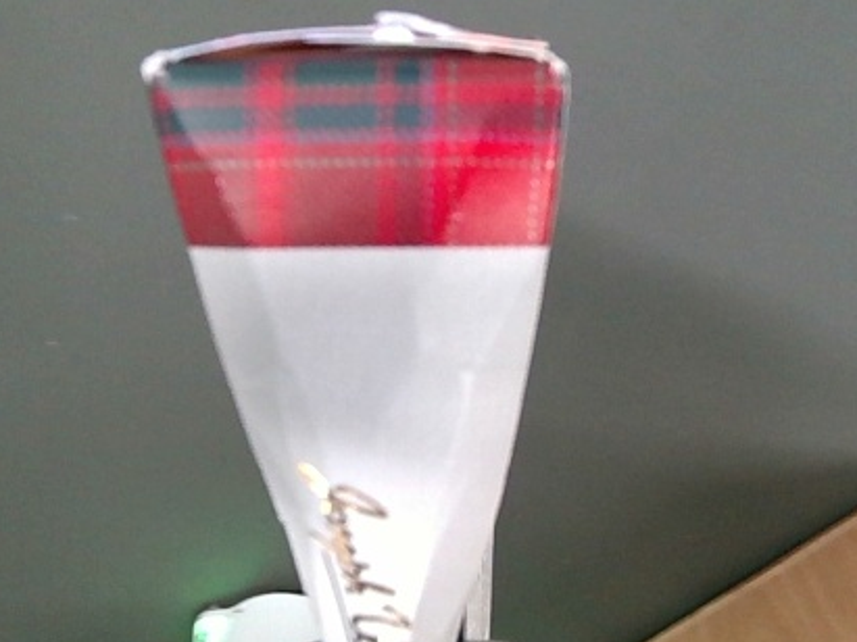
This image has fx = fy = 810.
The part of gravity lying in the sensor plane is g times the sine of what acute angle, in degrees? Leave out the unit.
23

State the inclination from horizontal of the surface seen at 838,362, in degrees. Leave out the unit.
0

